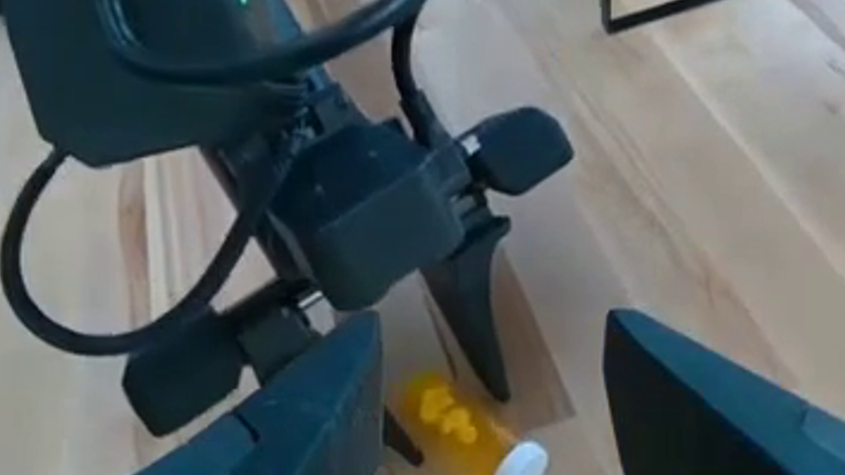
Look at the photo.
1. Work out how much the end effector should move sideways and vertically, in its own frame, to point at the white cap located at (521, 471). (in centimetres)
right 2.3 cm; down 14.3 cm
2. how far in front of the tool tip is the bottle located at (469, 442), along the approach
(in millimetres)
162 mm
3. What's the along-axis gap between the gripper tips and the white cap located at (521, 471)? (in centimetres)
14.6 cm
